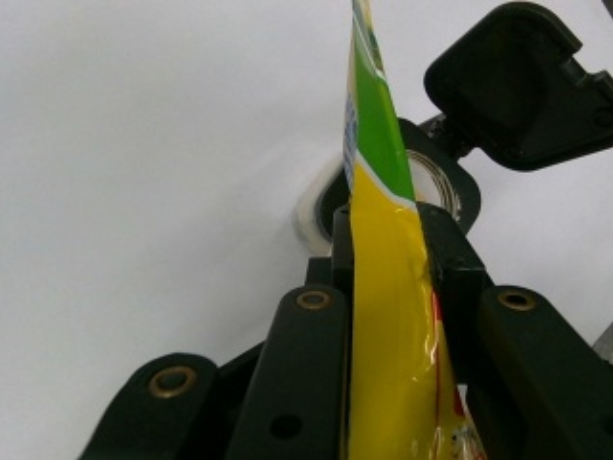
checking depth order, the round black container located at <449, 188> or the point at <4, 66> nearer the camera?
The round black container located at <449, 188>.

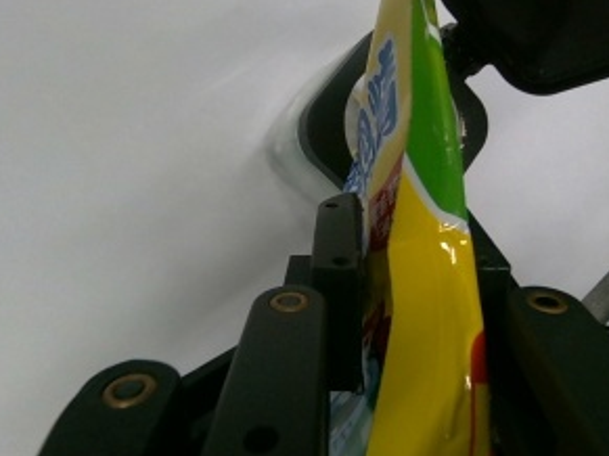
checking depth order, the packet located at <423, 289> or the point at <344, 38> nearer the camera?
The packet located at <423, 289>.

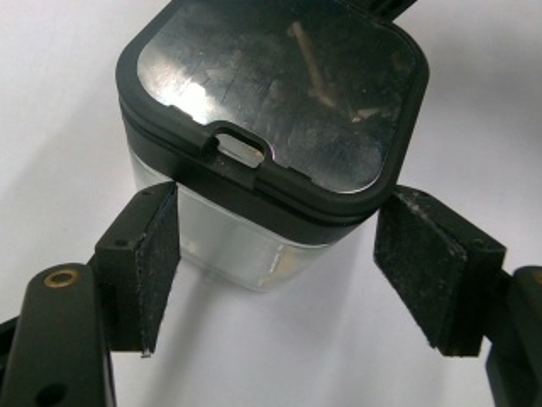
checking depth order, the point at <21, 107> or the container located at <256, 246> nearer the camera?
The container located at <256, 246>.

